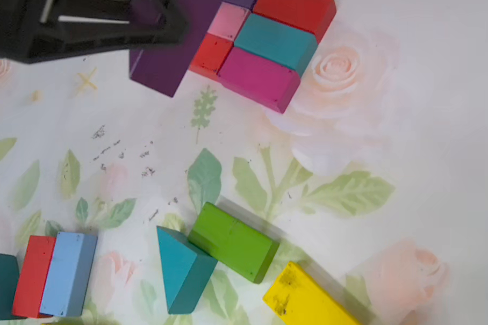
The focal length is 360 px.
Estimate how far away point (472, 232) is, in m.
0.22
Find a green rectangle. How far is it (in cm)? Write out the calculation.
Position in the image: (232, 242)
Endpoints: (196, 222), (269, 264)
Size in the image = sqrt((269 - 196)^2 + (264 - 222)^2) = 84 px
Real size ≈ 6.1 cm
Depth = focal length * real size / size in the image = 360 * 6.1 / 84 = 26.1 cm
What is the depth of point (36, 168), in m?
0.34
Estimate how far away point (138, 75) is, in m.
0.20
